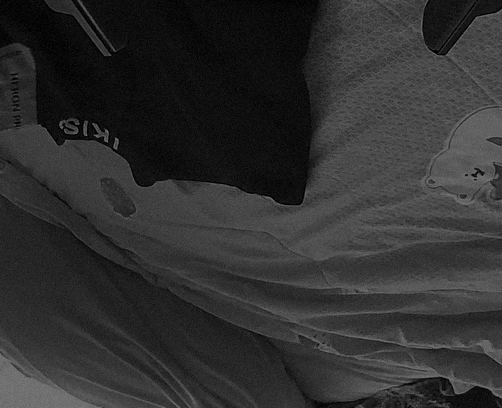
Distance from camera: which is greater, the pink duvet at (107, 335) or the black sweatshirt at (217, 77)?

Probably the pink duvet.

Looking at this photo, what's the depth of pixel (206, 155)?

0.30 metres or so.

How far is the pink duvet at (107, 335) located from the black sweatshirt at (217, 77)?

It comes to 0.44 metres.

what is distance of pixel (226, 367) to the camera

0.55 metres from the camera.

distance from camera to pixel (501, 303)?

0.30 metres.

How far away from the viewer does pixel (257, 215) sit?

Its depth is about 0.35 metres.

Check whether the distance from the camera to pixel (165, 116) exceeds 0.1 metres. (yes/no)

Yes.

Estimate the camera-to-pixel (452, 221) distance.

I'd estimate 0.26 metres.

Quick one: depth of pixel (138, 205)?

Pixel (138, 205) sits about 0.45 metres away.

